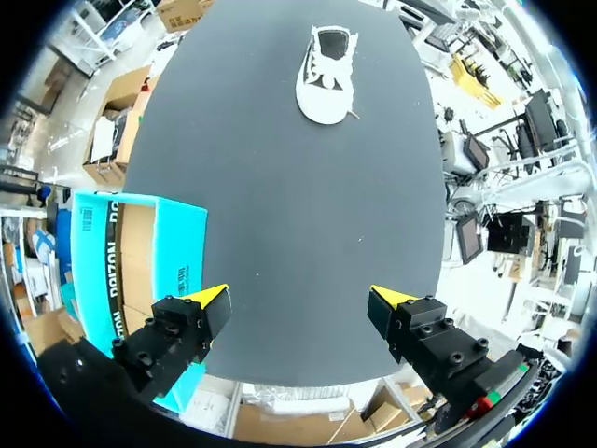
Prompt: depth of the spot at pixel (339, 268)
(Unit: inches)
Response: 12.7

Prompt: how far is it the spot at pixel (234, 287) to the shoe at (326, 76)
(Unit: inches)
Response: 15.2

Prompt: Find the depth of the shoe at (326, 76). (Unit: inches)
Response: 10.2

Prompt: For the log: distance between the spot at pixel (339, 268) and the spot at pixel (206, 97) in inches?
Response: 16.3

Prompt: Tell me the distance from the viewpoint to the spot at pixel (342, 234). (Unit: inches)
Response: 12.8

